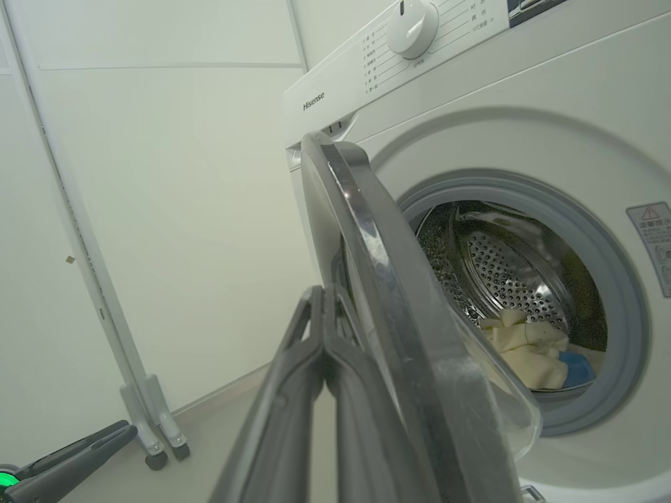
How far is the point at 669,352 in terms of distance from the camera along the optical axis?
0.28 meters

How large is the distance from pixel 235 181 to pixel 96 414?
879mm

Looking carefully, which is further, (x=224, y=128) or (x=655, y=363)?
(x=224, y=128)

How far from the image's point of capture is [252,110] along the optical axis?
1.26 metres

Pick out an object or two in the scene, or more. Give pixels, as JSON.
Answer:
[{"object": "steel drum", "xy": [510, 272]}, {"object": "machine", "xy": [422, 317]}]

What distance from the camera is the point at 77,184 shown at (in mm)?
964

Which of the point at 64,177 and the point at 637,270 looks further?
the point at 64,177

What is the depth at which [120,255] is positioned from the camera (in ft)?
3.49

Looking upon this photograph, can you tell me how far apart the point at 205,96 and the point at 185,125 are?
0.12 m

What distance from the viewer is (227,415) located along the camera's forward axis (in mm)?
1181

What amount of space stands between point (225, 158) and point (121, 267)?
50.1 centimetres

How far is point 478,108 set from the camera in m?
0.33

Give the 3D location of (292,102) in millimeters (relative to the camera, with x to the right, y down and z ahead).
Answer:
(-73, -253, 581)

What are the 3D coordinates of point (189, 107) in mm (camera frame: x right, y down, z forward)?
(-496, -488, 1149)

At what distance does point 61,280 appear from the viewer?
969 mm

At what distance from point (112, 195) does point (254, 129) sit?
0.53 m

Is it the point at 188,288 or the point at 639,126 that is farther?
the point at 188,288

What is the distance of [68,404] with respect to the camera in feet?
3.31
